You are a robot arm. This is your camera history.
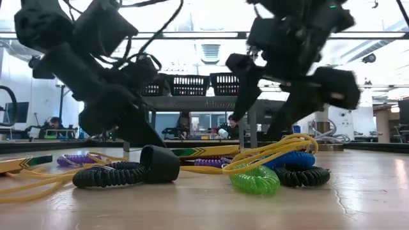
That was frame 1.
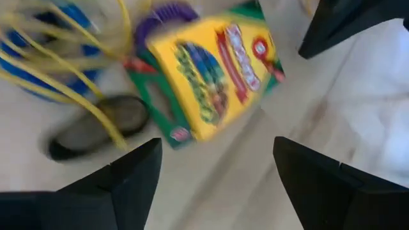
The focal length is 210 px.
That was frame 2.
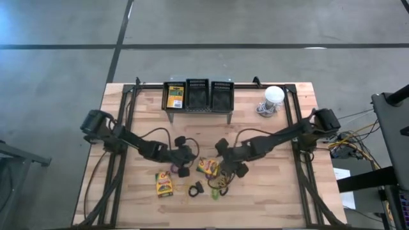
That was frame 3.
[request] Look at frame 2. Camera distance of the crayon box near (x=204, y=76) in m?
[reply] 0.149
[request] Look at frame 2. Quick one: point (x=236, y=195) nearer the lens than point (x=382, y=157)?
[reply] Yes.
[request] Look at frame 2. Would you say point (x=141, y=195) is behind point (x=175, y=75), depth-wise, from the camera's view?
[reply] No.
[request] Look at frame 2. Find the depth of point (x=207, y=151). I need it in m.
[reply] 0.174
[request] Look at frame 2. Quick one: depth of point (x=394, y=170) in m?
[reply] 0.253
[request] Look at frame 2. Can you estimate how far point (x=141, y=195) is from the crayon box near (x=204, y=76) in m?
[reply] 0.095
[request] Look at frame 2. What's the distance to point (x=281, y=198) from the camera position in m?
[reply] 0.204
